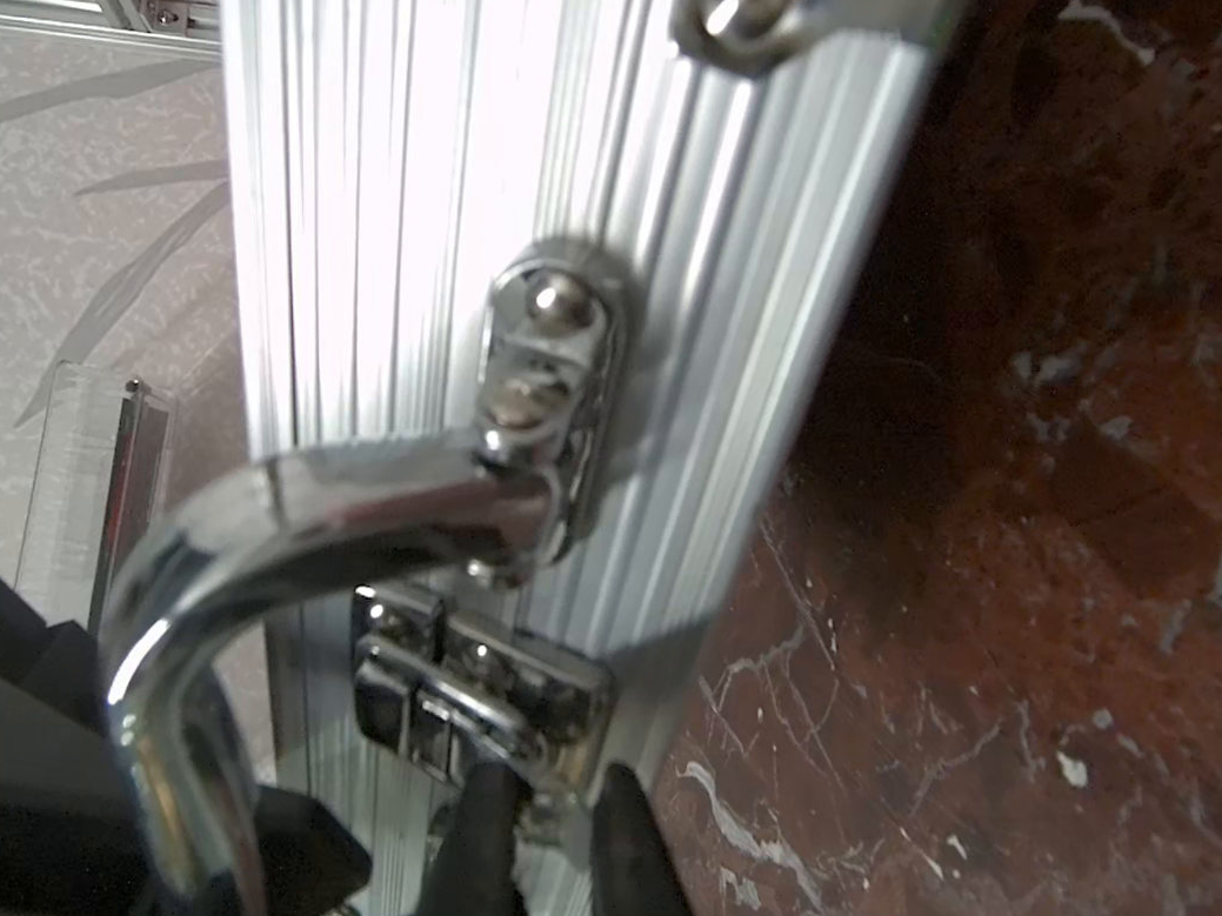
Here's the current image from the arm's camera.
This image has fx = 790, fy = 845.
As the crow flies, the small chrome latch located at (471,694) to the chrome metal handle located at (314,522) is 4.2 cm.
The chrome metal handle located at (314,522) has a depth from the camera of 6.6 cm.
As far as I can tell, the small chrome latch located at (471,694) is 9.7 cm from the camera.
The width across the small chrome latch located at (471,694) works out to 3.2 cm.
